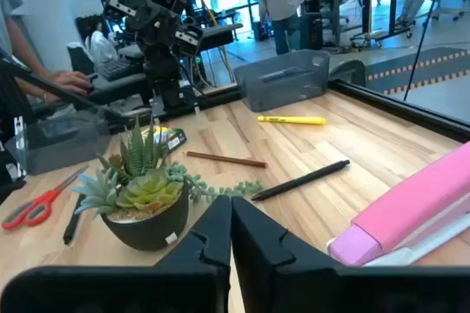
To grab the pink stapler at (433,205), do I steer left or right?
Right

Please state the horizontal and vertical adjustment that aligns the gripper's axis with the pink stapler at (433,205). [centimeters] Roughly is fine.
16 centimeters right, 5 centimeters down

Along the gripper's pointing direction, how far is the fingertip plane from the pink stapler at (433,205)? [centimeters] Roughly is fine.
9 centimeters

